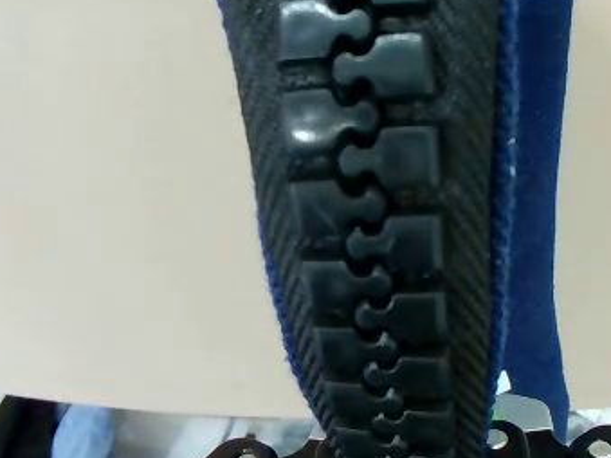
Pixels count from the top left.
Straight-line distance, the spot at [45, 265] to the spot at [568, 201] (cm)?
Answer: 32.4 cm
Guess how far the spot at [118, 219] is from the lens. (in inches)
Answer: 15.0 in
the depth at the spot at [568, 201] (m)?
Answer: 0.318 m
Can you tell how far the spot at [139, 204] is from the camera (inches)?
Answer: 14.7 in
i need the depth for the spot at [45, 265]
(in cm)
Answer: 41.2 cm
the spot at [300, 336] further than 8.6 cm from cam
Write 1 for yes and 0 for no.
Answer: 0
